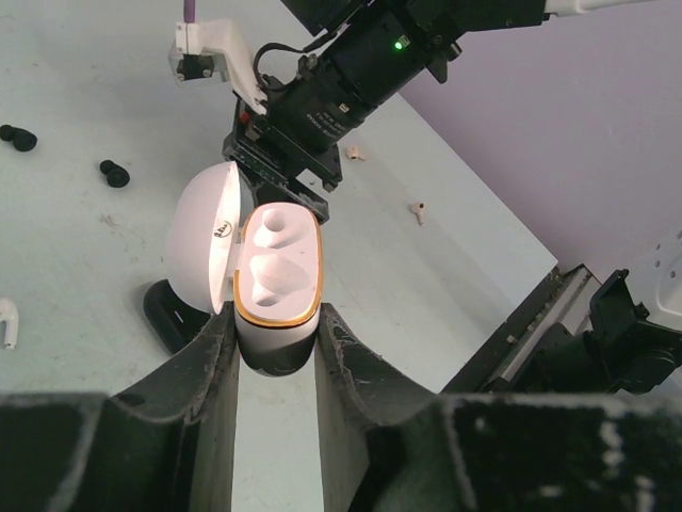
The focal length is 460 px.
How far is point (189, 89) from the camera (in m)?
0.513
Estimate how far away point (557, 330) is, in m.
0.566
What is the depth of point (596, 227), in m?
0.701
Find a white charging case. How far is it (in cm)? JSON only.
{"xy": [271, 264], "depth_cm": 12.3}
